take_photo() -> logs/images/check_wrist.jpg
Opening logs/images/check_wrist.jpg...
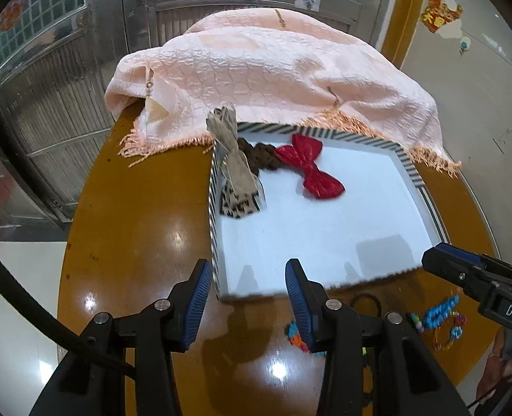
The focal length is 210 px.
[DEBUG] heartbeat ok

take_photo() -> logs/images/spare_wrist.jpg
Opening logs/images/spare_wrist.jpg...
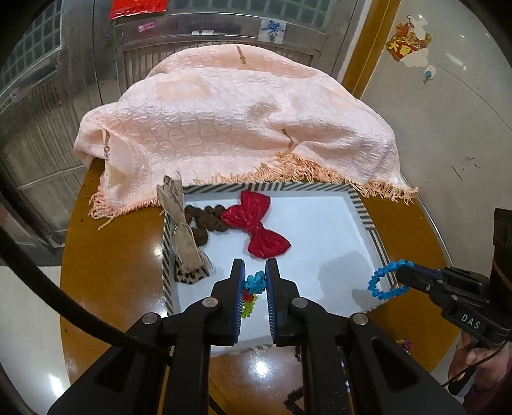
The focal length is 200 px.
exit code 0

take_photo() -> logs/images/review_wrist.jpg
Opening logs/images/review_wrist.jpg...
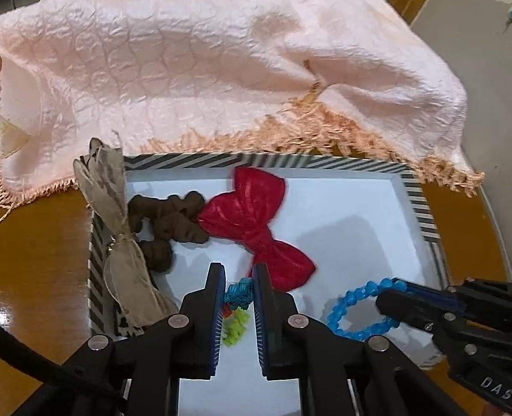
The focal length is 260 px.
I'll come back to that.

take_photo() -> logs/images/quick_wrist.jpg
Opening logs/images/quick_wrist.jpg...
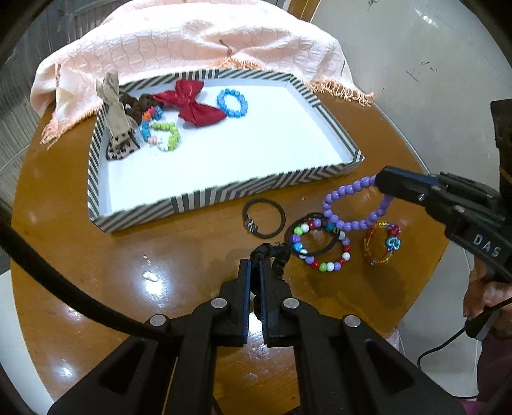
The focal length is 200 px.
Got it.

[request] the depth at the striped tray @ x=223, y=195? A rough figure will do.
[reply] approximately 18 centimetres
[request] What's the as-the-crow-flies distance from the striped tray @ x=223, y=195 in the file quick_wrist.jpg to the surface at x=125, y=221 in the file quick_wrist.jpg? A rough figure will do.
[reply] approximately 10 centimetres
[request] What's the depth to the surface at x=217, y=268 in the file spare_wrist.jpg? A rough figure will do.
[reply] approximately 25 centimetres
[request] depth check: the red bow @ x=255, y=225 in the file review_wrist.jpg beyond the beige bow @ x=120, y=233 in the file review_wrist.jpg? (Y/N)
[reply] Y
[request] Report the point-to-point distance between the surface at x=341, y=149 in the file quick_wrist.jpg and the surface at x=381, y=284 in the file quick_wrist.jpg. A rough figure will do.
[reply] approximately 21 centimetres
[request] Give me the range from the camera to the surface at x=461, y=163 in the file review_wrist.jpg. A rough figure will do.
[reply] approximately 40 centimetres
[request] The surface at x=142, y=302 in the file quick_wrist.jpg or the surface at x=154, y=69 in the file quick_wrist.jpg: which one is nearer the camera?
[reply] the surface at x=142, y=302 in the file quick_wrist.jpg
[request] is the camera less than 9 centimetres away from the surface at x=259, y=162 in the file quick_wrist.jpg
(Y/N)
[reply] N
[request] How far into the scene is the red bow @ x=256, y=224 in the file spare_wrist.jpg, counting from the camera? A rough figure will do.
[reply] approximately 28 centimetres
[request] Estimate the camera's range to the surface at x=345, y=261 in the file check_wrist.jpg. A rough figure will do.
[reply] approximately 22 centimetres
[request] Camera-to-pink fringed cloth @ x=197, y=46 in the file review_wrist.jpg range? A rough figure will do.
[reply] approximately 20 centimetres
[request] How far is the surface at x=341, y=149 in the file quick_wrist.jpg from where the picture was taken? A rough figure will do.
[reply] approximately 27 centimetres
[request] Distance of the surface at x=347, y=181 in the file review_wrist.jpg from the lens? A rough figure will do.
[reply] approximately 28 centimetres
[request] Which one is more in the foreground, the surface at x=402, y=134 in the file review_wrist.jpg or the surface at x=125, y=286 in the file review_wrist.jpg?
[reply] the surface at x=125, y=286 in the file review_wrist.jpg
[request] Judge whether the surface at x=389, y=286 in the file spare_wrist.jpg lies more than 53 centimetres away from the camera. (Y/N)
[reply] N
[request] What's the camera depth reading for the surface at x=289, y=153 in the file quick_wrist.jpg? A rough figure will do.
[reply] approximately 25 centimetres
